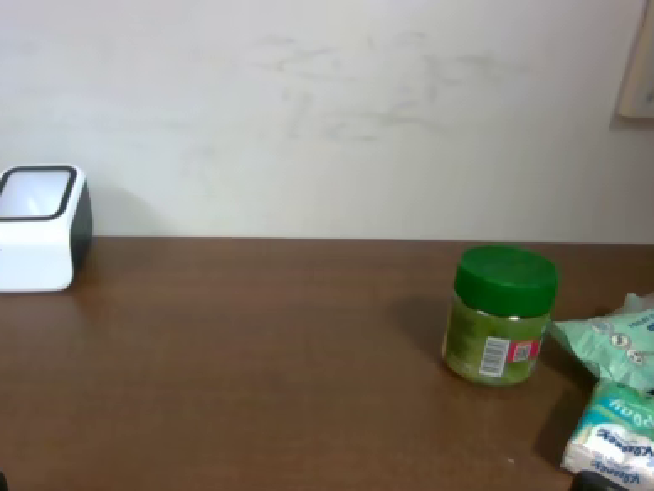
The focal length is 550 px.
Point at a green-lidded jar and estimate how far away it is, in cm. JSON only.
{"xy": [498, 316], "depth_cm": 36.1}
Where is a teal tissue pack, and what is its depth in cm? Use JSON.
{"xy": [624, 439], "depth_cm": 30.7}
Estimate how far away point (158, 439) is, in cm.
34.9
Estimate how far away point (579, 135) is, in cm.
56.9
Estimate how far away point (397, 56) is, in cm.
53.9
